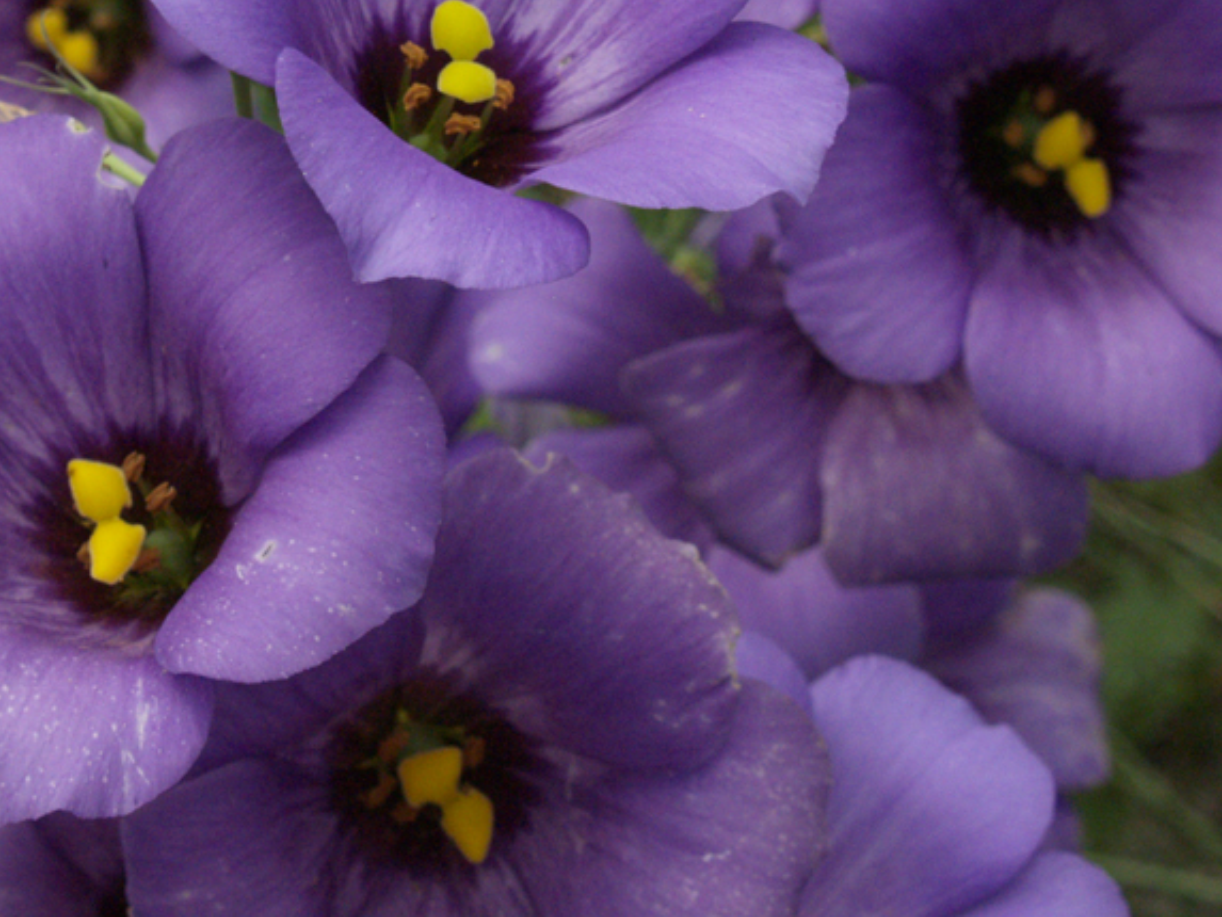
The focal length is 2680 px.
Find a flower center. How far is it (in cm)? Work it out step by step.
Position in the image: (429, 777)
Edges: (331, 747), (529, 805)
Size in pixels = √((529 - 331)² + (805 - 747)²) = 206 px
Real size ≈ 1.9 cm
Distance = focal length × real size / size in pixels = 2680 × 1.9 / 206 = 24.7 cm
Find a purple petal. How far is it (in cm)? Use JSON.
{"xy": [13, 706], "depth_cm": 21.9}
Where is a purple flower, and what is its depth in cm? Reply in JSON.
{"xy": [30, 442], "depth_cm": 24.9}
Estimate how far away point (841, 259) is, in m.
0.294
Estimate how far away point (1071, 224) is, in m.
0.319
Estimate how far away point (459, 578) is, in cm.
24.0
